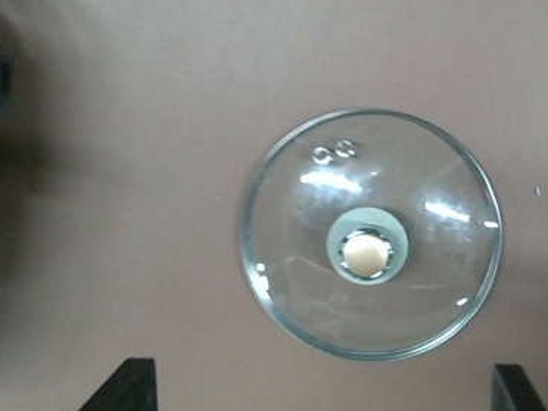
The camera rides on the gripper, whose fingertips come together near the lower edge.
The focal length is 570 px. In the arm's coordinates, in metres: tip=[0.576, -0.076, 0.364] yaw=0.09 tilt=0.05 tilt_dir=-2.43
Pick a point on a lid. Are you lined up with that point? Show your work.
Lid: at (436, 276)
Spot straight below the gripper: (367, 198)
Error right in the picture ~ 0.065 m
Error up in the picture ~ -0.075 m
Picture right, in the arm's axes = (cos(yaw), sin(yaw)) = (cos(0.09), sin(0.09)) = (0.996, 0.090)
Picture up, in the arm's axes = (-sin(yaw), cos(yaw)) = (-0.090, 0.996)
Move = error right * picture right + error up * picture up = 0.065 * (0.996, 0.090) + (-0.075) * (-0.090, 0.996) = (0.071, -0.069) m
New position = tip + move = (0.576, -0.076) + (0.071, -0.069) = (0.647, -0.145) m
Length of the move = sqrt(0.071**2 + (-0.069)**2) = 0.099 m
Lined up (within 0.02 m)? 0.099 >= 0.02, so no
